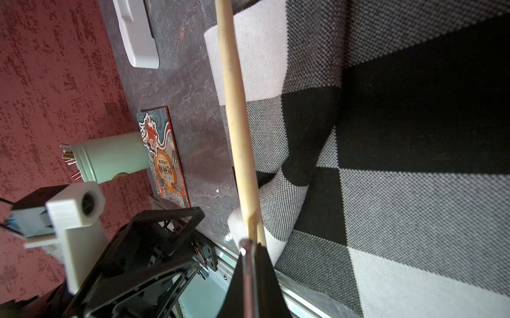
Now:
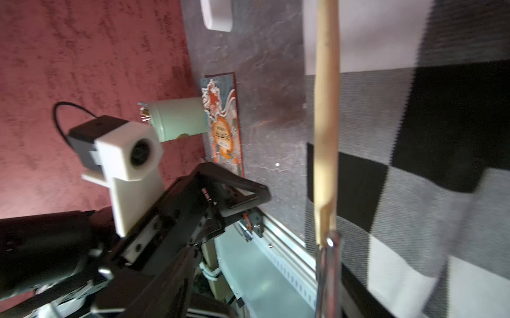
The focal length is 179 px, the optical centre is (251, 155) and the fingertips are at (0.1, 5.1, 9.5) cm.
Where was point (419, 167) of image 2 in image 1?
[304, 177]
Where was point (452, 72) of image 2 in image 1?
[304, 97]
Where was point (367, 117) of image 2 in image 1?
[267, 138]
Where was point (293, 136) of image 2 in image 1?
[225, 162]
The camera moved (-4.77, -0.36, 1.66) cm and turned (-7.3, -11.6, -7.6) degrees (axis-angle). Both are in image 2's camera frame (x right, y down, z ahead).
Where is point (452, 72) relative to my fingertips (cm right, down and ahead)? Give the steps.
In image 1: (304, 97)
Lens distortion: small
Without the rotation = (304, 97) rotated by (7.3, 11.6, 7.6) degrees = (361, 75)
Disparity in x = 361 - 452 = -91 px
Pixels from centre = 361 - 251 = 110 px
Depth = (focal length * move right - pixels from centre * move ahead) / disparity = (179 * (-4.77) - 110 * 1.66) / (-91) = (-853.83 - 182.6) / (-91) = -1036.43 / (-91) = 11.4 cm
Right of the camera ≈ 12.9 cm
Down from the camera ≈ -5.0 cm
From the fingertips = (right, down, depth) - fingertips = (12.9, -5.0, 11.4) - (0.1, 5.1, 9.5) = (12.8, -10.1, 1.9) cm
Between the fingers? no
